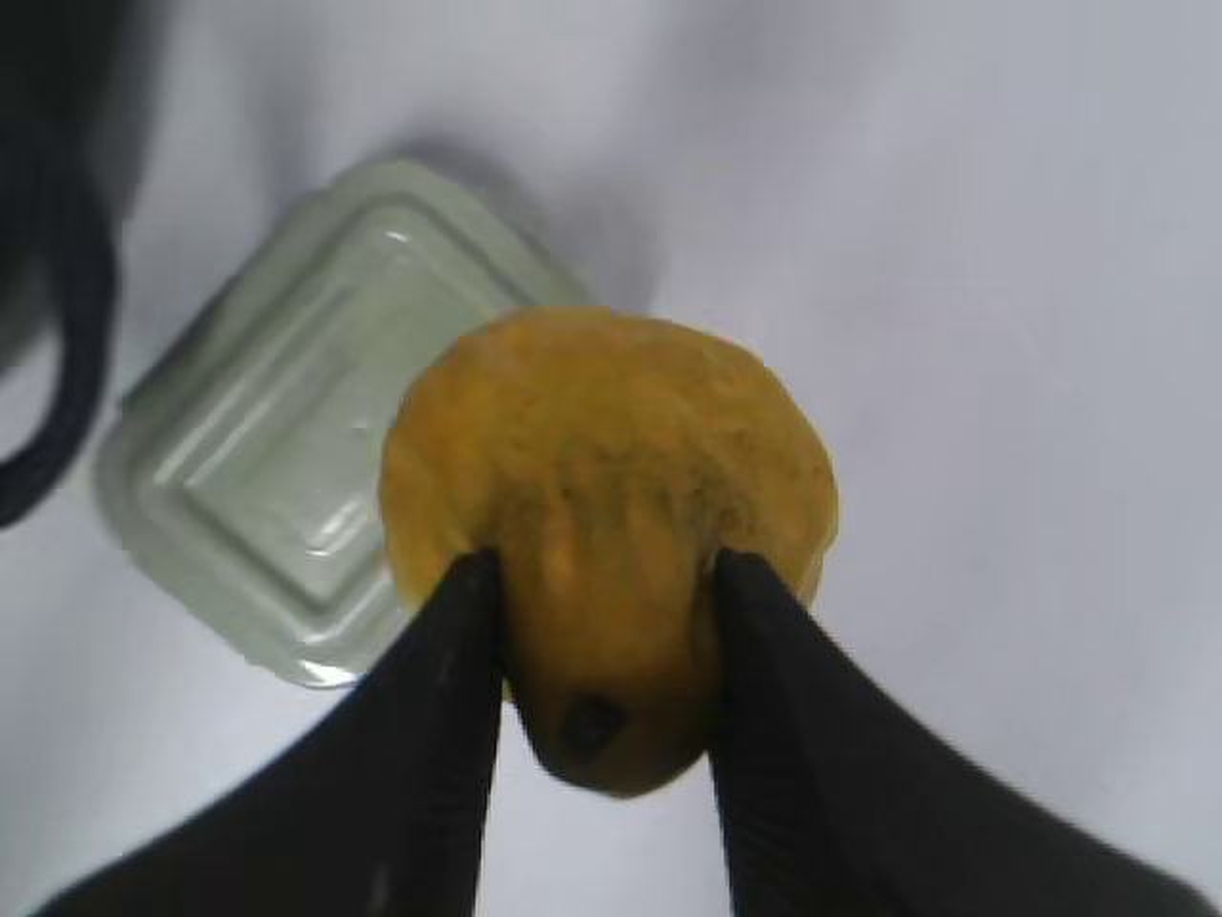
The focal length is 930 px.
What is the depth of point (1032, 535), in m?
0.35
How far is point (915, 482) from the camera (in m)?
0.34
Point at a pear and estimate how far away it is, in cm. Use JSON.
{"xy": [610, 459], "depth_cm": 12.0}
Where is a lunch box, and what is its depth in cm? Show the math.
Position in the image: (289, 459)
Edges: (186, 605), (508, 223)
Span in pixels = √((508 - 186)² + (605 - 223)²) = 500 px
True span ≈ 14.2 cm
Distance = focal length · true span / span in pixels = 930 · 14.2 / 500 = 26.4 cm
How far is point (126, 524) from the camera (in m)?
0.26
